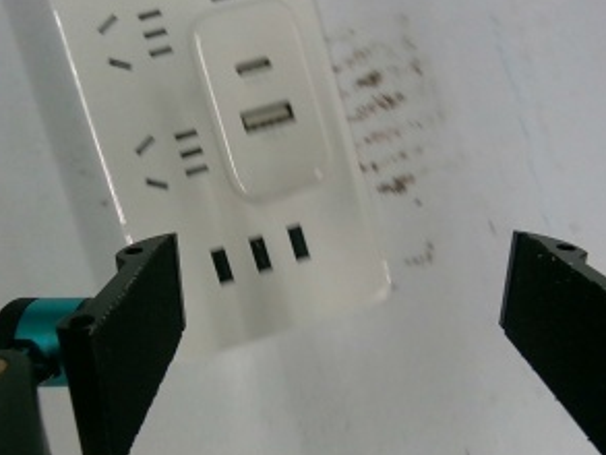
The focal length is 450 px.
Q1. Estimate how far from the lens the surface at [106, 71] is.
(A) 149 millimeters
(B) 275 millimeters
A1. A

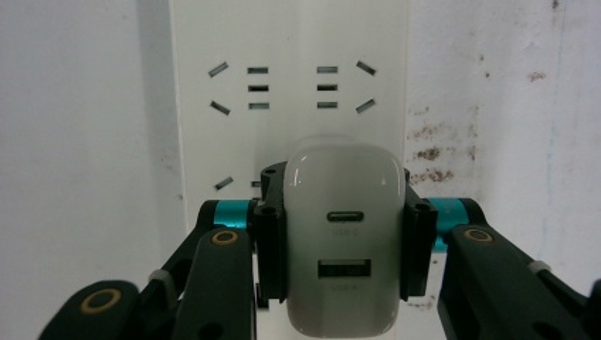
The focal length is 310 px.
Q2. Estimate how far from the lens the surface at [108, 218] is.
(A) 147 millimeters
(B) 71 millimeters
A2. A

